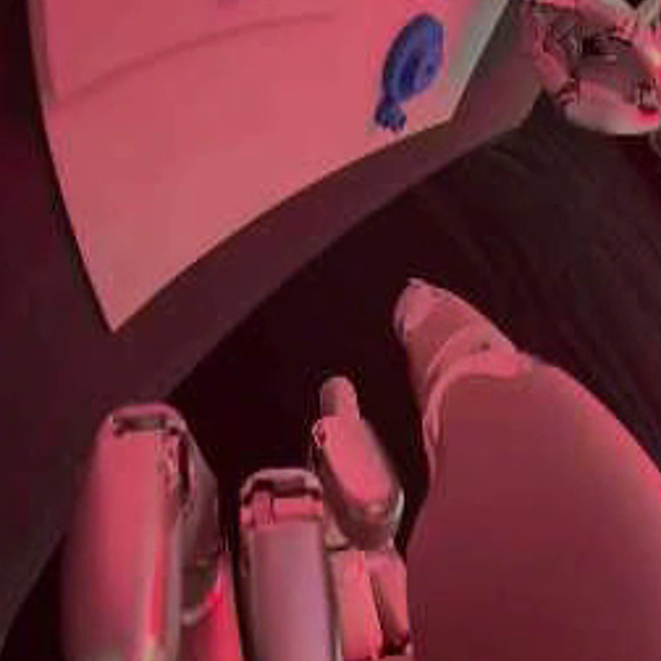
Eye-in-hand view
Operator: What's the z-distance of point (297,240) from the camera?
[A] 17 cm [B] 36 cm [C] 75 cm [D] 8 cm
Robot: B
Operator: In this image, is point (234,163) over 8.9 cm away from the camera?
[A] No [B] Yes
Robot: B
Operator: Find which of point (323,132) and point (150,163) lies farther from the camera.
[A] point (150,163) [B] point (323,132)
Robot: B
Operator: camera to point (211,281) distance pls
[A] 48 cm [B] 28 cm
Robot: B
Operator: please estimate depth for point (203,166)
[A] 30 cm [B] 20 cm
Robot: B
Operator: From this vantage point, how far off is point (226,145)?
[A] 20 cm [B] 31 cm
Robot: A
